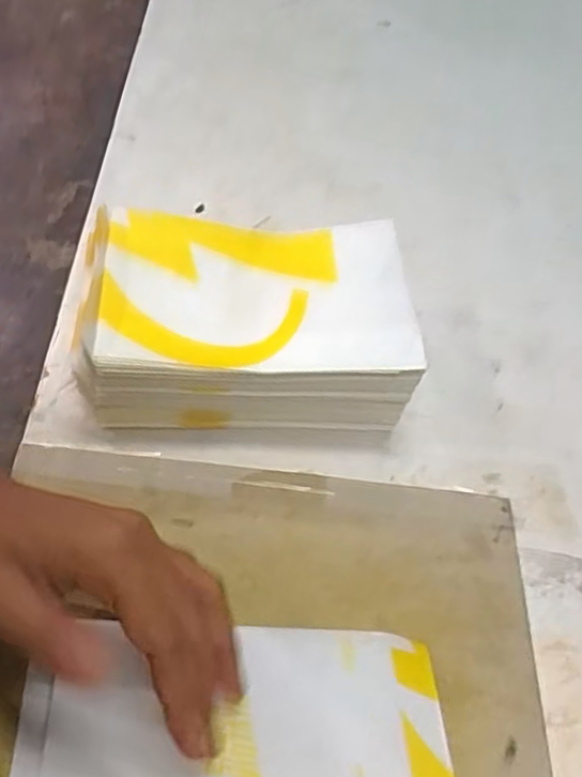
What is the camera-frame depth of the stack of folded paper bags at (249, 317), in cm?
43.8
